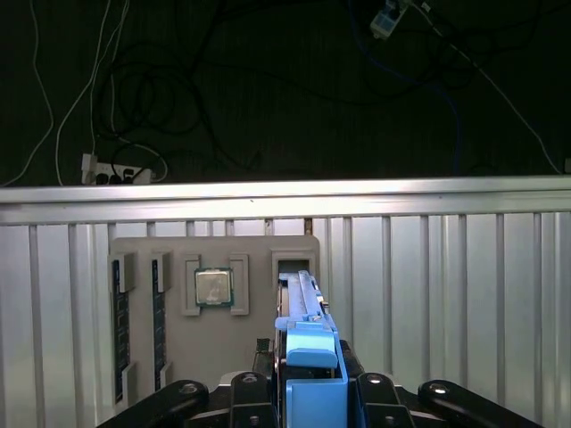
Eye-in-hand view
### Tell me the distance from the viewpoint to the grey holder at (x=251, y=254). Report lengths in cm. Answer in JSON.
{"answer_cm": 35.0}

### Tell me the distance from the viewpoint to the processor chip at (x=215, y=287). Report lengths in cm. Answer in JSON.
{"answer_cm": 34.0}

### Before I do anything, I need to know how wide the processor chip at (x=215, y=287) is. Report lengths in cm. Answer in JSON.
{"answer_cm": 3.5}

